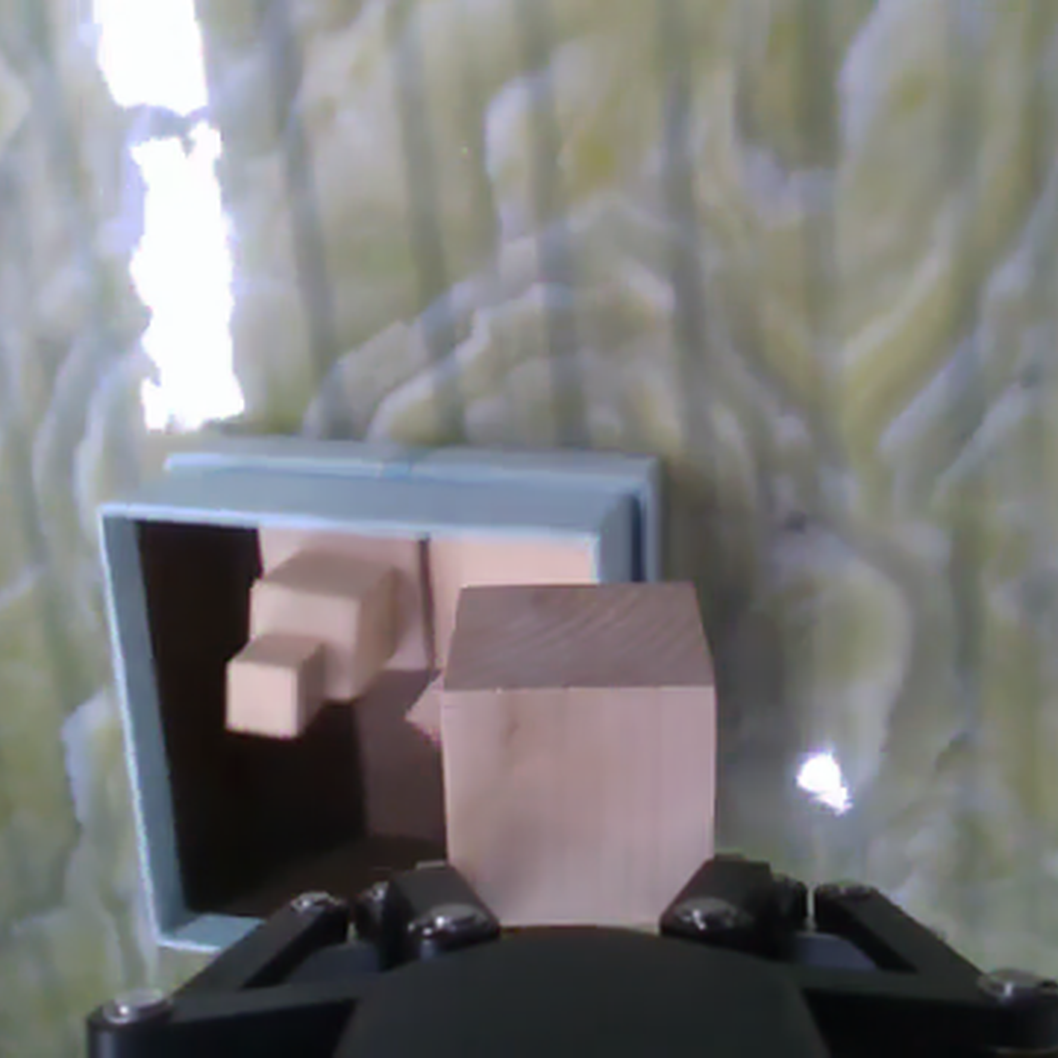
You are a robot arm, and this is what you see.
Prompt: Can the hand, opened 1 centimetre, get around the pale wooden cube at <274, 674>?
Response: no

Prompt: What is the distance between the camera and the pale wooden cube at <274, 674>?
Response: It's 34.3 centimetres away.

